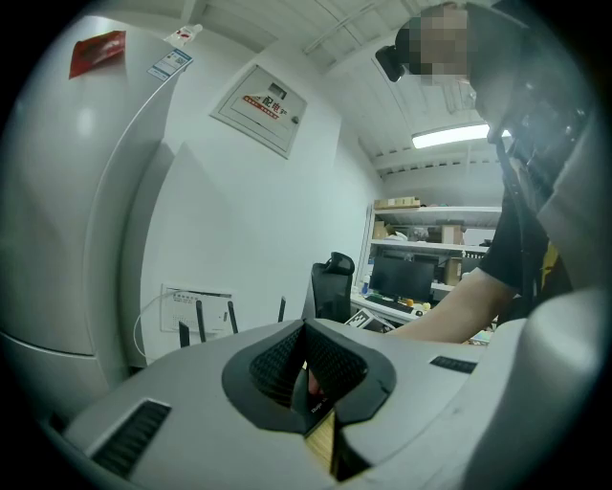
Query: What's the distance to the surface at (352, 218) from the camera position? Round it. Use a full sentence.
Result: From the lens, the surface at (352, 218) is about 6 feet away.
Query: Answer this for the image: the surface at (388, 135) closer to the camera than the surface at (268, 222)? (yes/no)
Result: No
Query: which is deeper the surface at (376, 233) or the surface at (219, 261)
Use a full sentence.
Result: Of the surface at (376, 233) and the surface at (219, 261), the one sitting further away is the surface at (376, 233).
